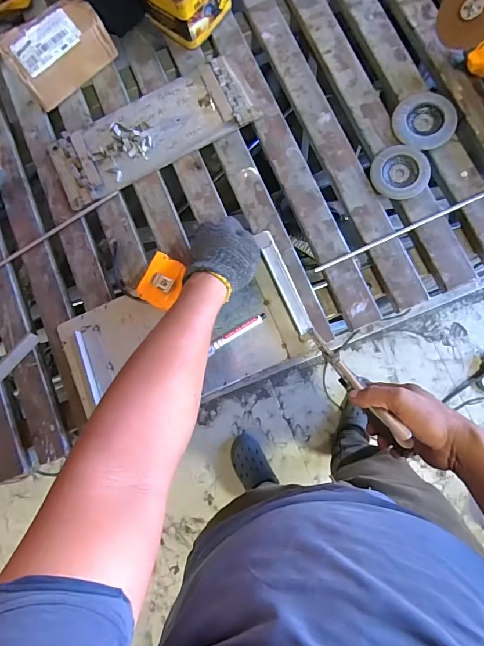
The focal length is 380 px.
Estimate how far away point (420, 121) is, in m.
0.590
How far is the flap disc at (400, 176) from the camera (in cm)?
59.3
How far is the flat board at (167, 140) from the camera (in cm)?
64.7
